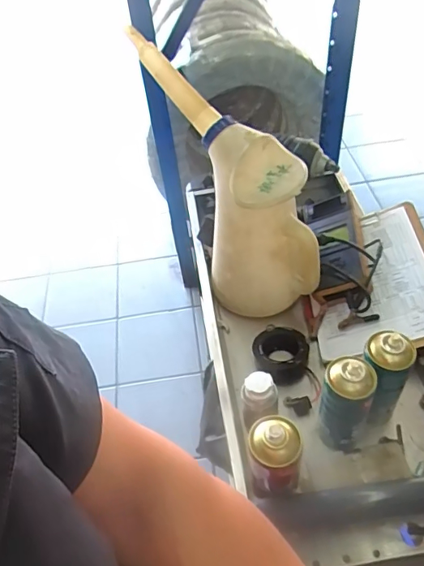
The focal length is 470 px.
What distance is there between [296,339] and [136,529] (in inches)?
21.43

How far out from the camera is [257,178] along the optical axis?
2.313 feet

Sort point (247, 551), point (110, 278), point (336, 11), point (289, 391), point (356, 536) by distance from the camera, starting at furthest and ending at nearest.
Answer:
point (110, 278) > point (336, 11) > point (289, 391) > point (356, 536) > point (247, 551)

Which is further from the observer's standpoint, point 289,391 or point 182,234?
point 182,234

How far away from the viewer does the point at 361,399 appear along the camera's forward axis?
23.00 inches

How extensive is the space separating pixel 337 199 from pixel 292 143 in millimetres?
180

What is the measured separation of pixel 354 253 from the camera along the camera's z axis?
0.830 m

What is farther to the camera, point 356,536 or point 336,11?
point 336,11

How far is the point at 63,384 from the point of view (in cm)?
26.5

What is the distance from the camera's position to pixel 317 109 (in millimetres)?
1591

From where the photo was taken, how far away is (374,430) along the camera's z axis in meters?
0.705

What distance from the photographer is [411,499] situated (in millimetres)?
578

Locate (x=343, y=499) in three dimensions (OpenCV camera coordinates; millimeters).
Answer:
(164, 270, 583)

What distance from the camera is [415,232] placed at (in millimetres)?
863

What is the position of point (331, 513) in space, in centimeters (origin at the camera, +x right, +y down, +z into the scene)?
(15.0, 28.9, 58.6)

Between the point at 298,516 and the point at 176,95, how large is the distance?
614mm

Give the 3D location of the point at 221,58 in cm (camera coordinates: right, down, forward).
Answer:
(2.9, -67.0, 141.8)

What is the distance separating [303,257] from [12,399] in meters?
0.642

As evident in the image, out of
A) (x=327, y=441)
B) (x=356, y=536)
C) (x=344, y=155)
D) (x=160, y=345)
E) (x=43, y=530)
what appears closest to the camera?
(x=43, y=530)

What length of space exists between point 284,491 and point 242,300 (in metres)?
0.340

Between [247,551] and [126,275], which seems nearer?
[247,551]

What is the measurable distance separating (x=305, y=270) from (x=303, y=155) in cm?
19.4

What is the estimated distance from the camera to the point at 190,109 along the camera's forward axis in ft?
2.438
